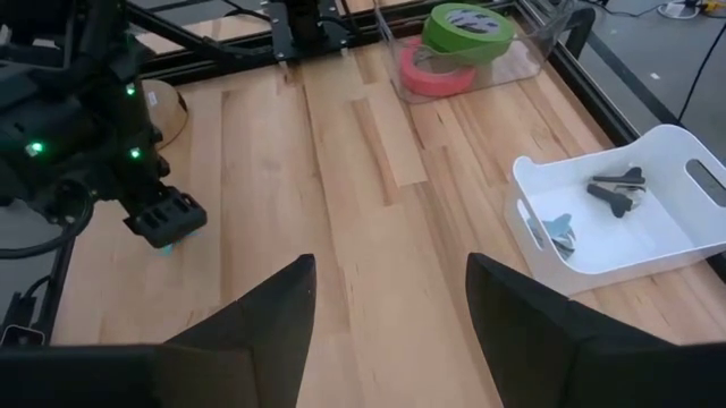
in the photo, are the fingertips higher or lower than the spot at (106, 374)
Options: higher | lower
higher
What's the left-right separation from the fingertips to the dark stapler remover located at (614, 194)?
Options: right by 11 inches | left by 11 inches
right by 11 inches
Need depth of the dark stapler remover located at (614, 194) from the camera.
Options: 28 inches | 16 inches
16 inches
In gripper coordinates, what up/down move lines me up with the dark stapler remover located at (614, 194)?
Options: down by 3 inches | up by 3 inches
down by 3 inches
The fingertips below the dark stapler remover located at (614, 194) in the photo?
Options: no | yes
yes
